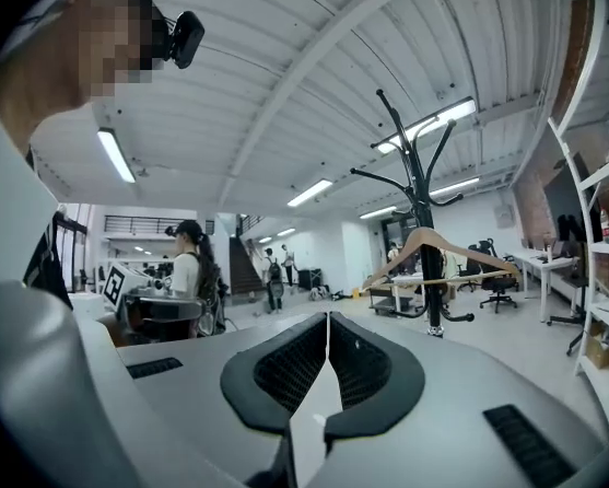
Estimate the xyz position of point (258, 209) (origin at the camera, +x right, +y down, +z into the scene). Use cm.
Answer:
(-122.1, -89.7, 426.2)

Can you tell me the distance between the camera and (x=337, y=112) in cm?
156.4

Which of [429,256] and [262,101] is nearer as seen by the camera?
[429,256]

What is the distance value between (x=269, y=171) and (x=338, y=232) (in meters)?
2.631

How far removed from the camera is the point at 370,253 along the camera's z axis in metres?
4.849

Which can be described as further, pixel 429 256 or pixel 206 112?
pixel 206 112

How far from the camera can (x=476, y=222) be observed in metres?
3.129

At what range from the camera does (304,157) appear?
246.4cm

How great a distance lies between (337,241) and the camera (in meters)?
4.695

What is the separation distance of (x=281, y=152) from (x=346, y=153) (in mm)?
1034

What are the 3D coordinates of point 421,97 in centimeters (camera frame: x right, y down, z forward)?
(127.0, -165.0, 116.8)

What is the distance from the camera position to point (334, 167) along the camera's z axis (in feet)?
9.280

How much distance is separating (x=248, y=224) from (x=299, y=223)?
5.636 feet

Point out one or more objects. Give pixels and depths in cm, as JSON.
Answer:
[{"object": "rack", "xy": [432, 267], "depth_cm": 37.2}]

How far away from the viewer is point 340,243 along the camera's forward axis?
15.146 feet

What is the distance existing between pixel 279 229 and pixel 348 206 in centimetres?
227.6

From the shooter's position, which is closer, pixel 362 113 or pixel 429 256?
pixel 429 256

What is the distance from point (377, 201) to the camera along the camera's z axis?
14.770ft
